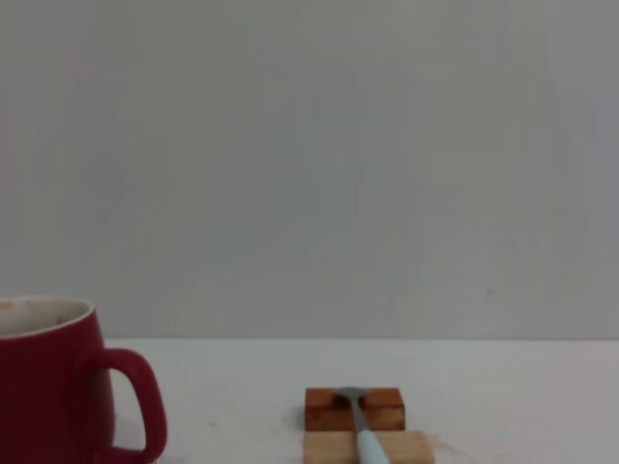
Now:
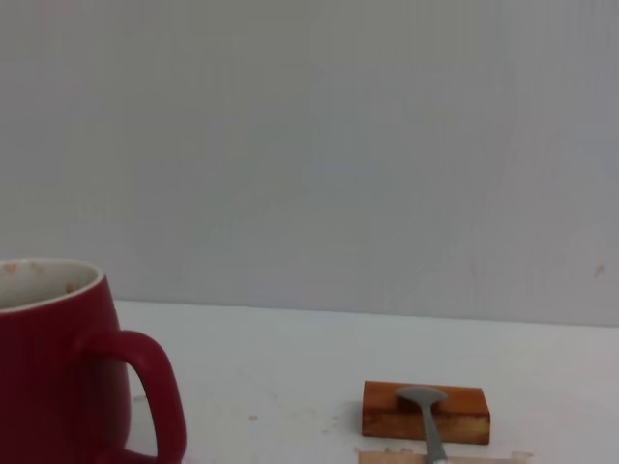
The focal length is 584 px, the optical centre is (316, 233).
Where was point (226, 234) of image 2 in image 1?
[180, 271]
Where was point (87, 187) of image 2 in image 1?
[50, 233]
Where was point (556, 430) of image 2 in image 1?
[458, 417]
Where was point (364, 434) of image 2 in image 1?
[307, 429]
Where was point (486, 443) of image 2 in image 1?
[403, 428]
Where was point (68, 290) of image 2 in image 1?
[58, 321]
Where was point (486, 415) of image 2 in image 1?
[401, 406]
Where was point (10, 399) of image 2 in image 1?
[27, 406]
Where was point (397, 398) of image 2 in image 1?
[332, 396]
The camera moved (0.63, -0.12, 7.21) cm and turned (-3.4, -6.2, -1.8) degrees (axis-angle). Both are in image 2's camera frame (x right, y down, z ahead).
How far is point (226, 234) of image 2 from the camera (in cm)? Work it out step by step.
In image 1: (180, 271)
Lens distortion: small
Corrected for the turn = (180, 271) rotated by (3.4, 6.2, 1.8) degrees = (245, 233)
Shift in x = 245 - 226 = 19 px
Pixels from centre = 245 - 316 = -71 px
Depth = (focal length × move right - pixels from centre × move ahead) / shift = (584 × 0.63 - (-71) × 7.21) / 19 = (367.92 - (-511.91)) / 19 = 879.83 / 19 = 46.3 cm
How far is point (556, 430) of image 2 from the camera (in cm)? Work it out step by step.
In image 1: (458, 417)
Lens distortion: small
Corrected for the turn = (458, 417) rotated by (3.4, 6.2, 1.8) degrees = (518, 390)
Shift in y = 390 - 430 = -40 px
Pixels from centre = 390 - 233 = 157 px
Depth = (focal length × move down - pixels from centre × move ahead) / shift = (584 × (-0.12) - 157 × 7.21) / (-40) = (-70.08 - 1131.97) / (-40) = -1202.05 / (-40) = 30.1 cm
